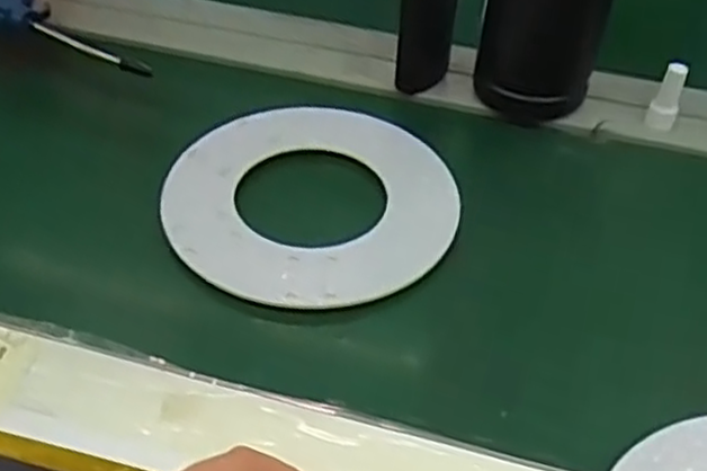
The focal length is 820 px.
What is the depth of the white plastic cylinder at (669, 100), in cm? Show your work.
Edge pixels: (681, 62), (656, 129)
Real size ≈ 5.3 cm
Size in the image = √((681 - 656)² + (129 - 62)²) = 72 px
Distance from the camera = focal length · real size / size in the image = 820 · 5.3 / 72 = 60.4 cm
